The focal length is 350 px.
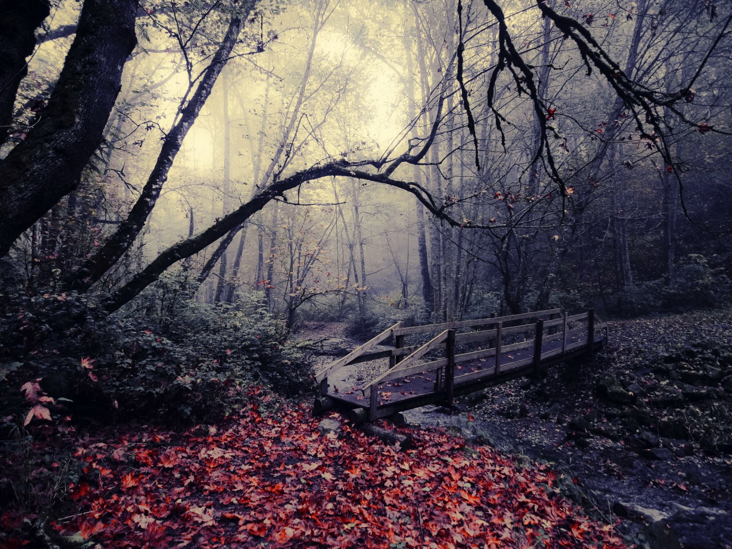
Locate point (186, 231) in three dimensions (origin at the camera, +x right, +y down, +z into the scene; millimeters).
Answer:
(-15895, -3857, 32178)

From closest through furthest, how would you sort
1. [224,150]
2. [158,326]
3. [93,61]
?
[93,61] < [158,326] < [224,150]

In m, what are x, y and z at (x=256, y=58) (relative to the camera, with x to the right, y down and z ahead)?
(-5.35, -10.62, 17.64)

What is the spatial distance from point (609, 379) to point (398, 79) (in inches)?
651

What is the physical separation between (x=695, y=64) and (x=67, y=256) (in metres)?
17.3

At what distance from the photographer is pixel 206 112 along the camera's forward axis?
25.1m

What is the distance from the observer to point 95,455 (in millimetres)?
4056

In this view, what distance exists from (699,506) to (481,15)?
1576cm

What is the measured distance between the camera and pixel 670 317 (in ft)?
42.3

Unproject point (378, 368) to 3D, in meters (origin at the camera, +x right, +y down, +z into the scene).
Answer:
(0.46, 3.28, 12.37)

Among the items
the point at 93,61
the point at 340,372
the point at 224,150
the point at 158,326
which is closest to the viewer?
the point at 93,61

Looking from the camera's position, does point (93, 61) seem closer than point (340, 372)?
Yes

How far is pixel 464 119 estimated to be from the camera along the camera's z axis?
14264 mm

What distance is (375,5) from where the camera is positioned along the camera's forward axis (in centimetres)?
1655

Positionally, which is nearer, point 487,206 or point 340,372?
point 340,372

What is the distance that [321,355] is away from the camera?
13.9 metres

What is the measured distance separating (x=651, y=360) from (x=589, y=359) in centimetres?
145

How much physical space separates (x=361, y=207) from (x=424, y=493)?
2585 cm

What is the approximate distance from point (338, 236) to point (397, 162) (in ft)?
74.2

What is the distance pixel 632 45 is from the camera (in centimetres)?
969

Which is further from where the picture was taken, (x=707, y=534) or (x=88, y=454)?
(x=707, y=534)

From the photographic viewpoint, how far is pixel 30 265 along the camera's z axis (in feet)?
22.8

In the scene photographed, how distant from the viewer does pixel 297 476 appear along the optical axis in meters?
4.66
